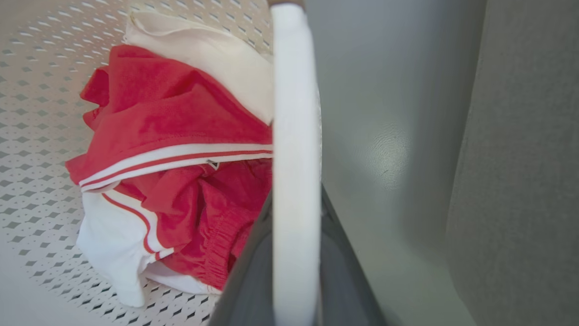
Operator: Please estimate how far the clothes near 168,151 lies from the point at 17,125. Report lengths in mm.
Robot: ~177 mm.
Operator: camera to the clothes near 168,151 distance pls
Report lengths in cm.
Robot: ~13.1 cm.
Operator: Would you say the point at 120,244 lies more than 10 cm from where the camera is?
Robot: Yes.
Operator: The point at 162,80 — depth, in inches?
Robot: ~5.9 in.
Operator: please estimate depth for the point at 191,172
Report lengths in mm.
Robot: ~142 mm.
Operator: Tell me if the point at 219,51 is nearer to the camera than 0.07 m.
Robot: No.
